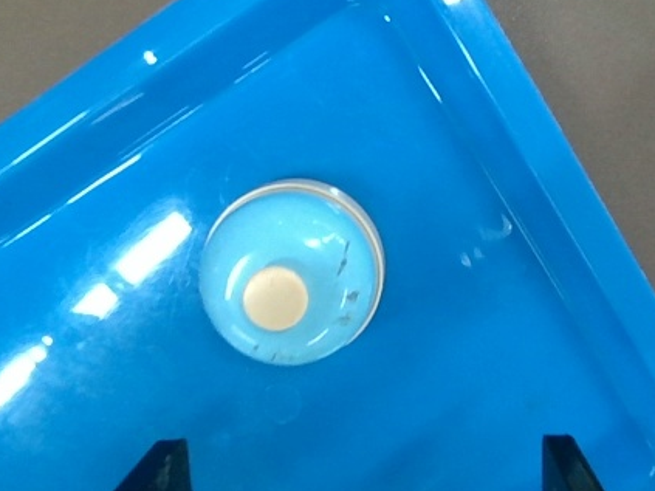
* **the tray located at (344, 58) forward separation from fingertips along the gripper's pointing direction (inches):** 2.4
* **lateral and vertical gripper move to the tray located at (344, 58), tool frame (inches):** left by 0.4 / up by 4.5
